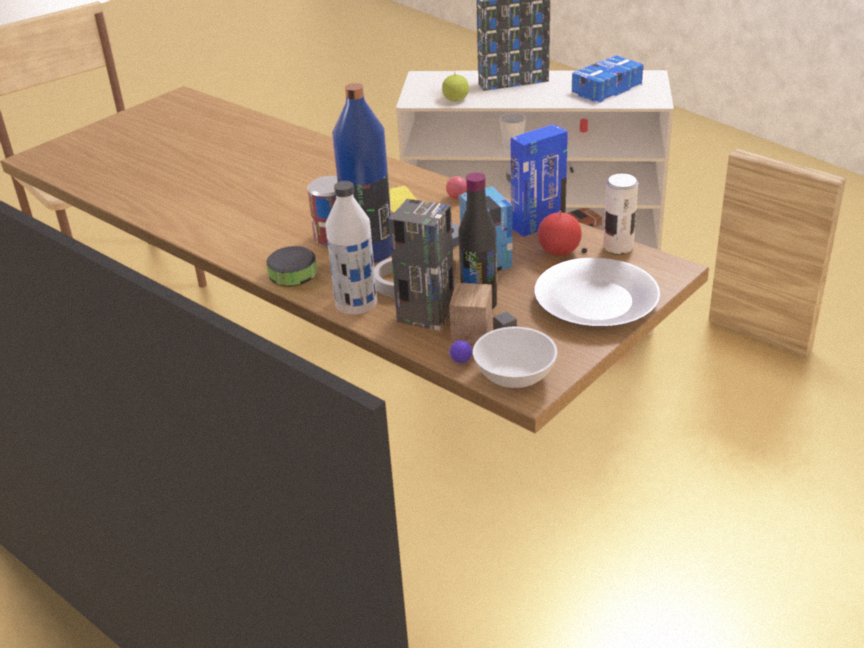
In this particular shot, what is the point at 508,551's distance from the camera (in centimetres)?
243.8

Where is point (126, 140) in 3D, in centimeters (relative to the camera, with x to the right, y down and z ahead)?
(-67.7, -40.6, 232.7)

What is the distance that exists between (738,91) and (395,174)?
2.48 metres

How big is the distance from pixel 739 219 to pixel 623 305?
53.19 inches

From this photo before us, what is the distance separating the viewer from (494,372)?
1503 millimetres

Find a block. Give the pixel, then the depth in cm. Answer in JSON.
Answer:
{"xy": [470, 312], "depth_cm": 160.6}

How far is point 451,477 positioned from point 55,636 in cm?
98.9

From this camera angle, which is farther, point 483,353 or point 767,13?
point 767,13

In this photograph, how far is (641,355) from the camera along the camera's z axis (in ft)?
9.94

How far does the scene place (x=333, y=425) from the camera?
48.23 inches

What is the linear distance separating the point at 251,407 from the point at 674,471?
61.46 inches

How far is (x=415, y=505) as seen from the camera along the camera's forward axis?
2578 millimetres

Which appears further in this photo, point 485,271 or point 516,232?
point 516,232

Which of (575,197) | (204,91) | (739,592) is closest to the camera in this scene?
(739,592)

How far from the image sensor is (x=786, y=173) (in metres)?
2.75

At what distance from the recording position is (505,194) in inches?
116.47

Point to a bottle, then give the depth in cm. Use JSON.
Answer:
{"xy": [364, 165], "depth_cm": 174.3}

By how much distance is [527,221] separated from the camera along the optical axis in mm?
1886

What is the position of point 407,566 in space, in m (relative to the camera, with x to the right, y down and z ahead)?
(-0.057, 0.558, 2.417)
